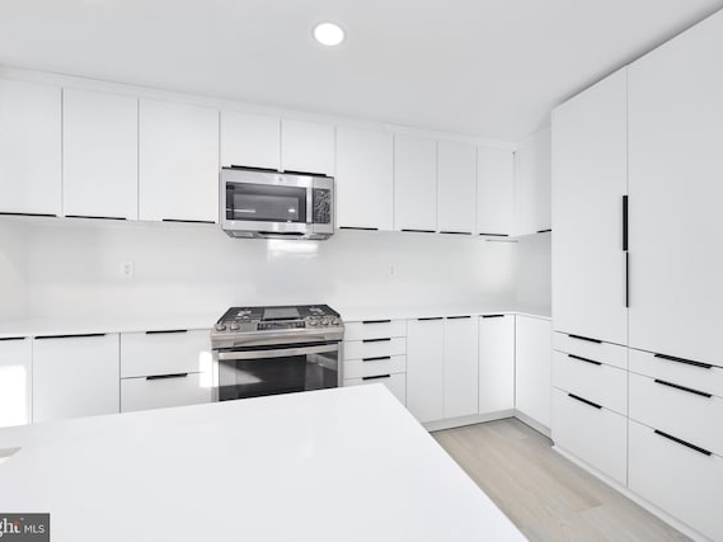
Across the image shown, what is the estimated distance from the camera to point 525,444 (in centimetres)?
231

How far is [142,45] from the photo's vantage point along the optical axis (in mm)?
1731

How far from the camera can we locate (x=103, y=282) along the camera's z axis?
2366mm

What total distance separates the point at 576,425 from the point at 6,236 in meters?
3.80

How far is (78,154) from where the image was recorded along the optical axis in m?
2.04

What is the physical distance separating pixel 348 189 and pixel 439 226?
0.83 metres

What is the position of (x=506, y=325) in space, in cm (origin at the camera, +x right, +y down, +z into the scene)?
(121, 45, 267)

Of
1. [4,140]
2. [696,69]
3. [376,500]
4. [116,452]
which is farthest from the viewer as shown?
[4,140]

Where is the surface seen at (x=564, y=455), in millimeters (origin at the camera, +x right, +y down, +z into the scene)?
(1358, 1228, 2135)

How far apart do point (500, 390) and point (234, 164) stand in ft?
8.80

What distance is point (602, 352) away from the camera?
1.85 metres

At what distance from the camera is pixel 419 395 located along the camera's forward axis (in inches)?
96.3

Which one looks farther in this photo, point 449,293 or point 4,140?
point 449,293

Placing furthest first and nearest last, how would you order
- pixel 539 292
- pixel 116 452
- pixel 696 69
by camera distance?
pixel 539 292 > pixel 696 69 > pixel 116 452

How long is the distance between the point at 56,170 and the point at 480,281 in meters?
3.35

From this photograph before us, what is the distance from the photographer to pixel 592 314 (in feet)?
6.27

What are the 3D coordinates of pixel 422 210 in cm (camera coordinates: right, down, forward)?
(51, -51, 270)

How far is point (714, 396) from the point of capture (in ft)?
4.48

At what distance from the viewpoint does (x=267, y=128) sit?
2.34 m

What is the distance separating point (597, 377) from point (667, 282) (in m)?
0.68

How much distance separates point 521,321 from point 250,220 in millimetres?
2226

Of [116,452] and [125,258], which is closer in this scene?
[116,452]
